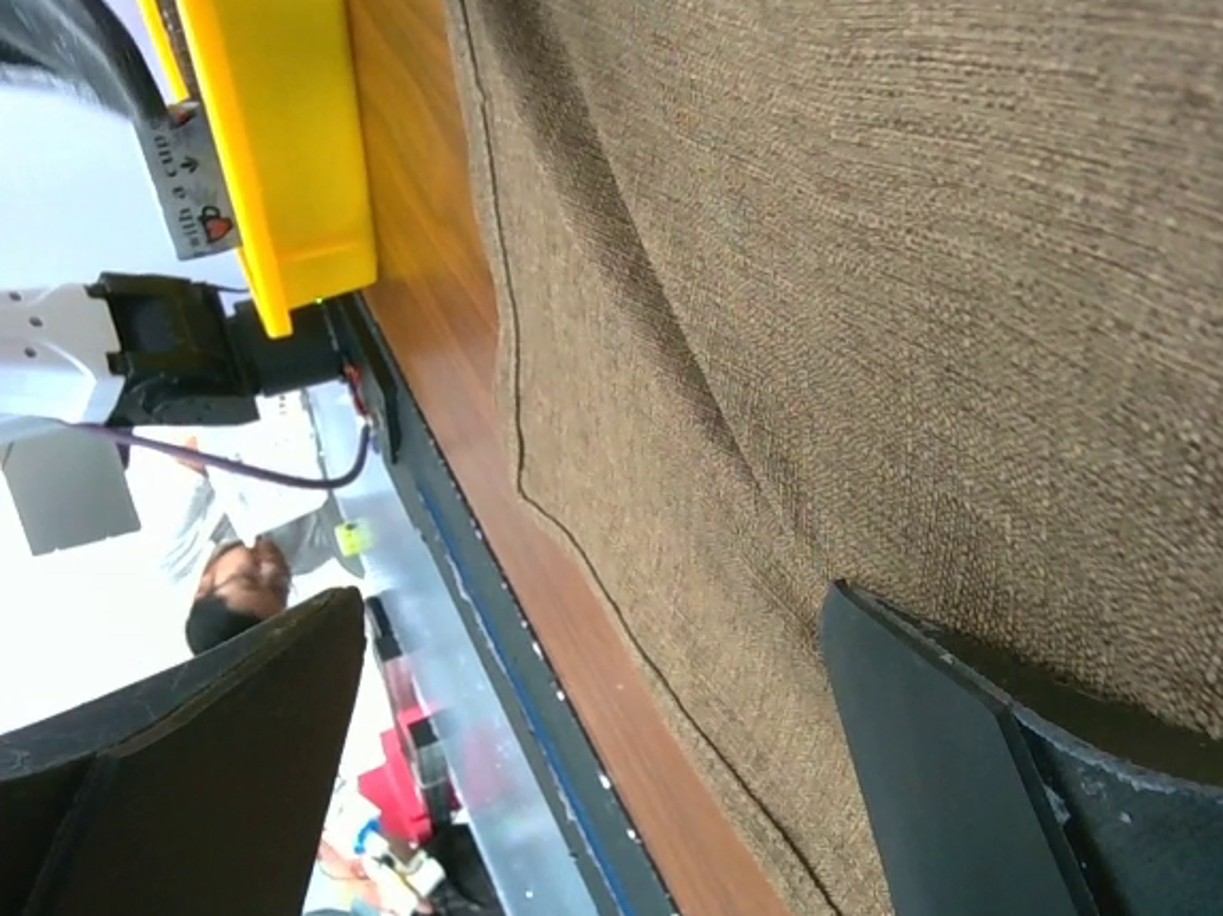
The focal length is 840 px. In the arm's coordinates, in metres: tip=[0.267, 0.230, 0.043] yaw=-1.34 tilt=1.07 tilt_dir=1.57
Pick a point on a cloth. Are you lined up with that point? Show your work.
Cloth: at (876, 269)
Spot straight below the gripper: (767, 532)
Gap right in the image ≈ 0.014 m
Gap up in the image ≈ 0.059 m
Image right, in the arm's axes = (cos(yaw), sin(yaw)) = (cos(-1.34), sin(-1.34)) = (0.229, -0.973)
Image up, in the arm's axes = (-sin(yaw), cos(yaw)) = (0.973, 0.229)
Move = gap right * image right + gap up * image up = 0.014 * (0.229, -0.973) + 0.059 * (0.973, 0.229) = (0.061, 0.000) m
Target = tip + move = (0.267, 0.230) + (0.061, 0.000) = (0.328, 0.230) m
Distance to move = sqrt(0.061^2 + 0.000^2) = 0.061 m
Lined up (within 0.02 m)? 0.061 >= 0.02, so no
